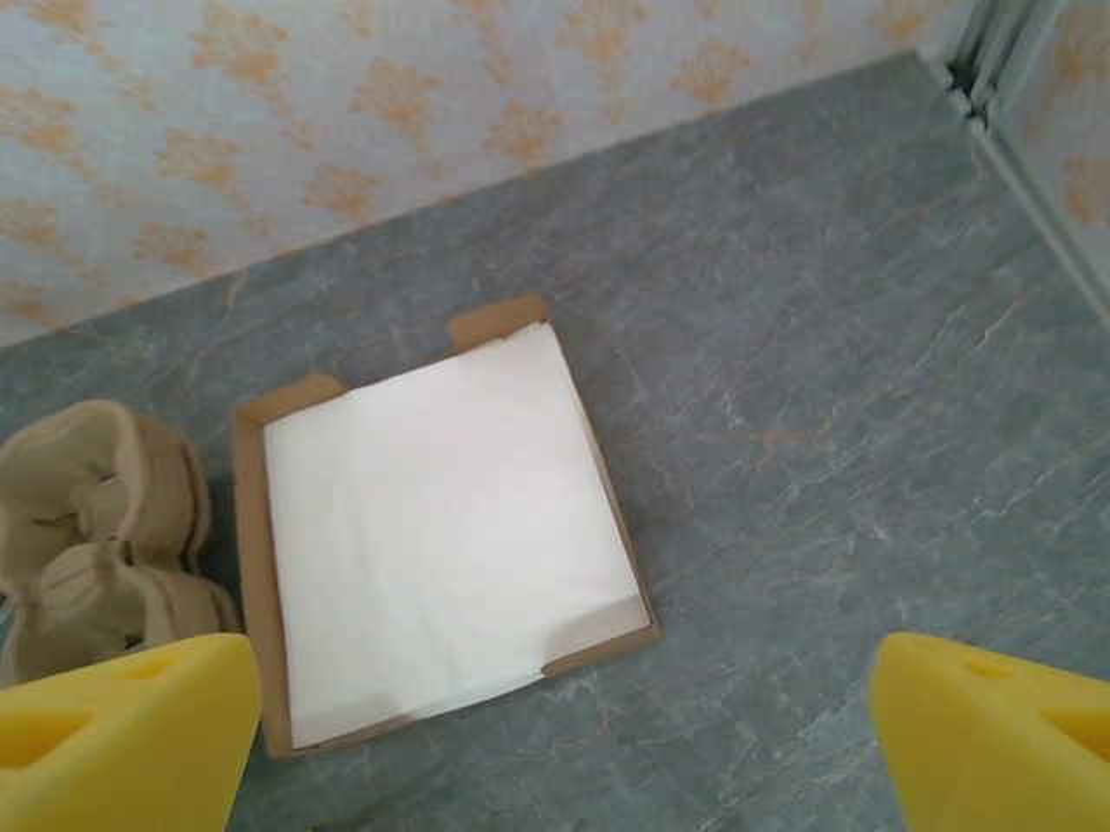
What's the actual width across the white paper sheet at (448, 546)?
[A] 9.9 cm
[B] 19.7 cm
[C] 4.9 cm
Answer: B
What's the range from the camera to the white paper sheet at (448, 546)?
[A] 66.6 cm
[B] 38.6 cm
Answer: B
